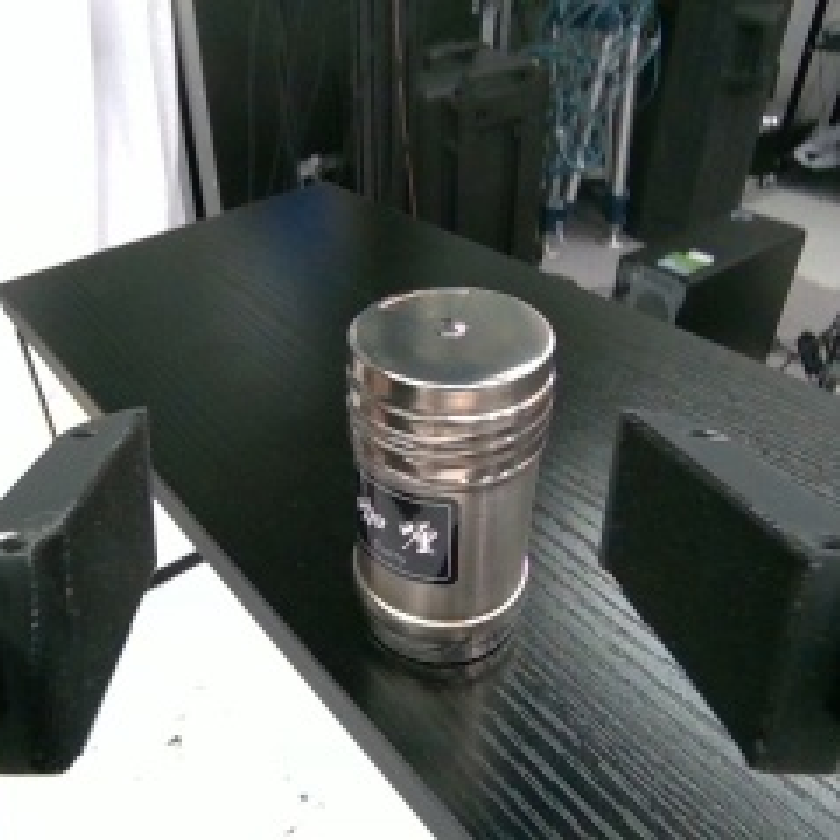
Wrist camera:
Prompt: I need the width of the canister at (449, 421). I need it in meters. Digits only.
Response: 0.035

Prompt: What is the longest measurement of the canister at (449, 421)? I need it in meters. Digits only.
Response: 0.086

